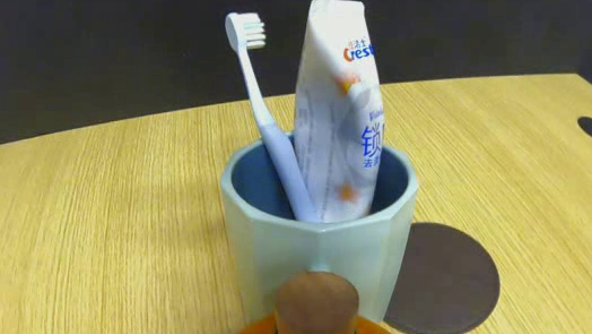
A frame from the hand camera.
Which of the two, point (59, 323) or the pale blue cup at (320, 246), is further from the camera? Point (59, 323)
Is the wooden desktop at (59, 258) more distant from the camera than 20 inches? No
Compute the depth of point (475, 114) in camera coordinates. 13.0 inches
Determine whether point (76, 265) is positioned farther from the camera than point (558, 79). No
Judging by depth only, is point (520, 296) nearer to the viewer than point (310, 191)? No
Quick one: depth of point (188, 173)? 11.0 inches
